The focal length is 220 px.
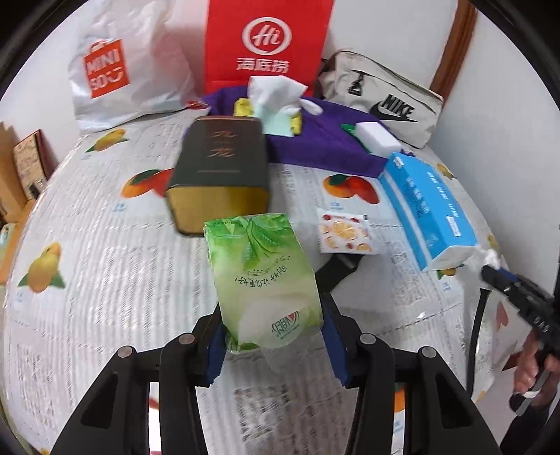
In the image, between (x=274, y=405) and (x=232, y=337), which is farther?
(x=274, y=405)

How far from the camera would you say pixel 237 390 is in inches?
4.78

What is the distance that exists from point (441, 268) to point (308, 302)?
22.2 cm

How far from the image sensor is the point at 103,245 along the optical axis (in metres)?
0.160

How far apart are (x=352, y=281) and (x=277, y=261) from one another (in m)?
0.106

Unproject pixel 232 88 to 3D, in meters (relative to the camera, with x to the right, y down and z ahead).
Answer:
(-0.084, -0.299, 0.329)

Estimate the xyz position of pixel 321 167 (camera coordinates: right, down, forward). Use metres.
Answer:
(0.060, -0.102, 0.272)

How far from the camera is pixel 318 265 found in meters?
0.189

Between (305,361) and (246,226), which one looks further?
(305,361)

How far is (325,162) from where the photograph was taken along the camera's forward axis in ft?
0.876

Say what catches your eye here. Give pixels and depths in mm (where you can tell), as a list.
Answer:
- small fruit-print sachet (347, 233): 207 mm
- green tissue pack (263, 277): 102 mm
- white sponge (378, 137): 305 mm
- black watch strap (336, 271): 188 mm
- red paper bag (266, 46)
- dark tin box (221, 168): 149 mm

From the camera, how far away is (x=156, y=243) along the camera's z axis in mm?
174

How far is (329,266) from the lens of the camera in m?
0.190

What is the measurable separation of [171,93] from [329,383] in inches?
18.08

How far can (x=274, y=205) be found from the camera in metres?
0.222

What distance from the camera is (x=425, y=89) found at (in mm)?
333

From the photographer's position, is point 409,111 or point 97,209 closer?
point 97,209

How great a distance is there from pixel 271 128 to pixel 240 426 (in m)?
0.330
